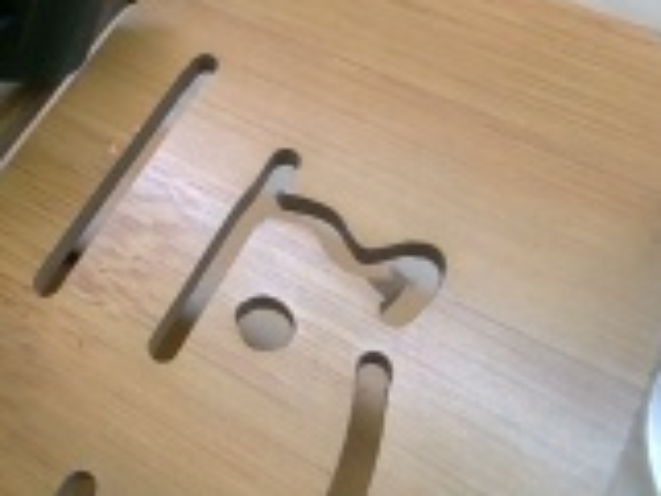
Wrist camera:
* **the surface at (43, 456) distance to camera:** 8 cm
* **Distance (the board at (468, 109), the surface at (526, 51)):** 1 cm
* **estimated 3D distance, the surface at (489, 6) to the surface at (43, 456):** 7 cm
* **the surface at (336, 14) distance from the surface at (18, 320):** 5 cm
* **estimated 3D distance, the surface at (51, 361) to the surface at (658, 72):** 7 cm
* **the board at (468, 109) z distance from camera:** 9 cm
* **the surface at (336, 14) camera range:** 10 cm
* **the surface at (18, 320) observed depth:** 8 cm
